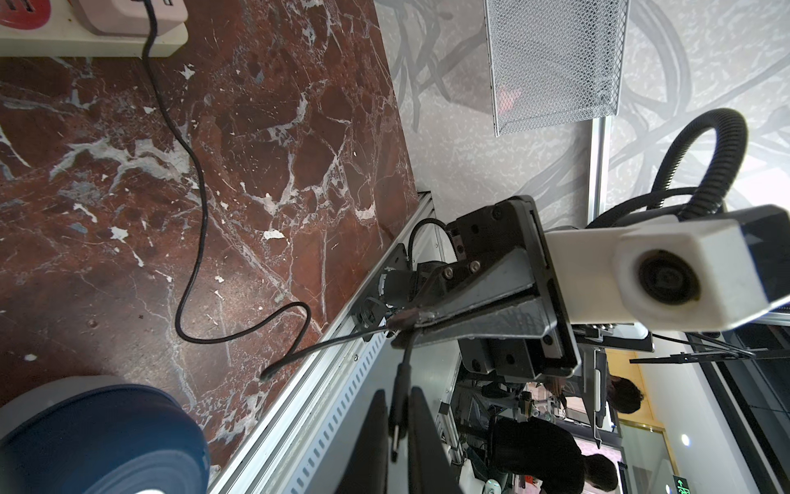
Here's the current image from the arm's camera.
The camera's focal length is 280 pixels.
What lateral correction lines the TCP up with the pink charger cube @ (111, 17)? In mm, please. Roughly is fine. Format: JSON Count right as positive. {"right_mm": -161}
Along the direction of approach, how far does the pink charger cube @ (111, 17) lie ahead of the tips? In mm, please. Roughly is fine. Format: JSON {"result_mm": 133}
